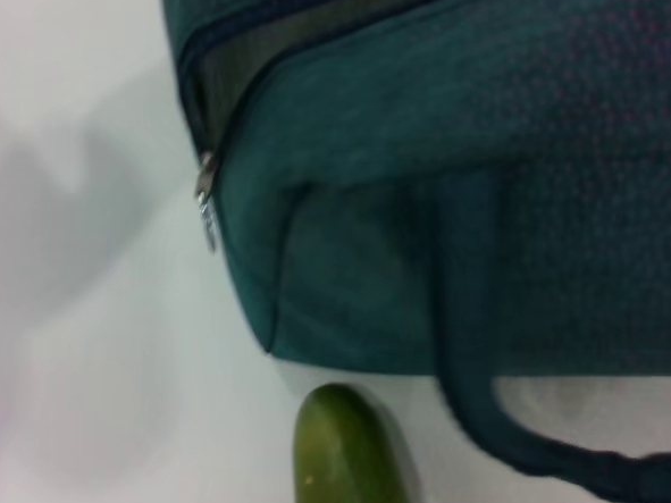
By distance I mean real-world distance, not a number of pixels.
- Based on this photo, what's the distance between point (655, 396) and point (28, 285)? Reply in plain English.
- The straight-line distance between point (655, 396) and point (28, 285) is 28.9 cm.
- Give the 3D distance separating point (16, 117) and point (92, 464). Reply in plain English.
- The distance of point (16, 117) from point (92, 464) is about 18.4 cm.
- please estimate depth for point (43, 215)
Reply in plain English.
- Along the camera's viewing axis, point (43, 215) is 33.7 cm out.
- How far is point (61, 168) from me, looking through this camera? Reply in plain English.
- From the look of it, point (61, 168) is 34.8 cm from the camera.
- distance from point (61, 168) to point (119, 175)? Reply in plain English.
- The estimated distance from point (119, 175) to point (61, 168) is 2.9 cm.
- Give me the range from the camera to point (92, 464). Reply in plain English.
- The range from the camera to point (92, 464) is 29.2 cm.
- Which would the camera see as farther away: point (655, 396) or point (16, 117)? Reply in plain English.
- Comparing point (16, 117) and point (655, 396), the more distant object is point (16, 117).
